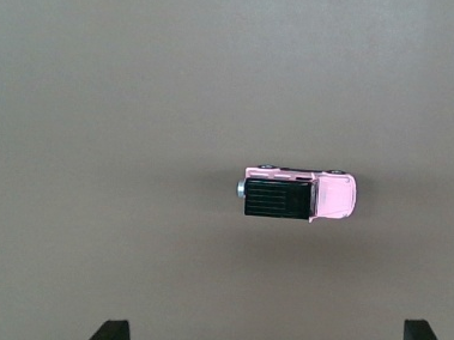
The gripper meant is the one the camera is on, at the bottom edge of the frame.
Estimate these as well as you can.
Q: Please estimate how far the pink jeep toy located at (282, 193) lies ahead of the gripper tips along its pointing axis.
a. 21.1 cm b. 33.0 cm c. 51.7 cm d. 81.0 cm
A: b
